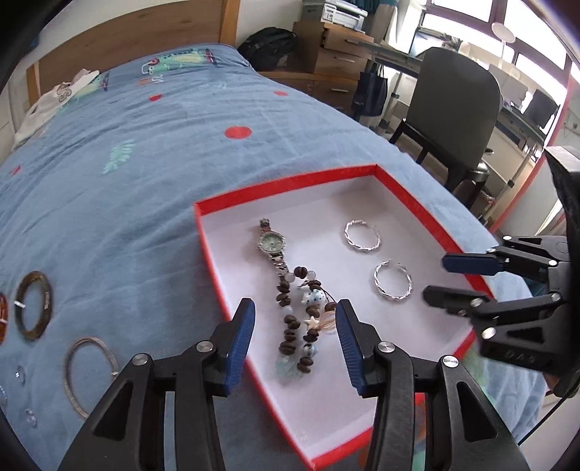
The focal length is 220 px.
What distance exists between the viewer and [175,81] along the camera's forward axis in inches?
21.19

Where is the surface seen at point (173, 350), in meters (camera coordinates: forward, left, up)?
(0.124, 0.082, -0.071)

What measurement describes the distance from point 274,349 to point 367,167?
8.14 inches

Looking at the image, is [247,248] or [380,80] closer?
[247,248]

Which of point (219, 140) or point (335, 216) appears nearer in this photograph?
point (335, 216)

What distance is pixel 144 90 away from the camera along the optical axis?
1.561ft

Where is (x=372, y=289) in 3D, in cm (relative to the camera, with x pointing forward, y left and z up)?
(18.1, -6.7, -3.6)

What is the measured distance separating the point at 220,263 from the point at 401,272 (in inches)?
6.48

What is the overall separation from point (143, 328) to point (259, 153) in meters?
0.244

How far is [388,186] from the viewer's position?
0.752 feet

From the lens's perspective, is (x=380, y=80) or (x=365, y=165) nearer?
(x=365, y=165)

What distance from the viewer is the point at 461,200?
1021 mm

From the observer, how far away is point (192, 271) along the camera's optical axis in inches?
6.43

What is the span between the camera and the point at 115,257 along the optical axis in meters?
0.153

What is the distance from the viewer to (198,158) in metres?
0.256

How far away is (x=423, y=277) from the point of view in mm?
192

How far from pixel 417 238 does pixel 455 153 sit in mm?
786
